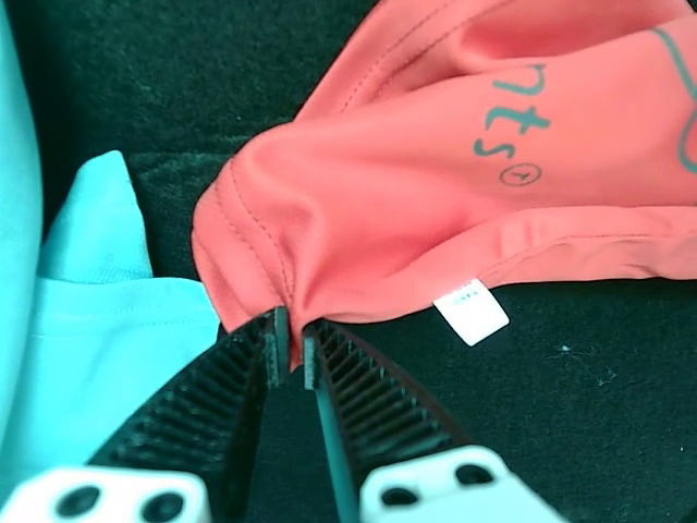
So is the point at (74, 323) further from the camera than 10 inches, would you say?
No

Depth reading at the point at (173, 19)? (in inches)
The point at (173, 19) sits about 6.6 inches away.

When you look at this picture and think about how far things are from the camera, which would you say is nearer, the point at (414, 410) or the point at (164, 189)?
Closer: the point at (414, 410)

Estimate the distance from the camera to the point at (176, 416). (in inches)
Close to 3.6 inches.

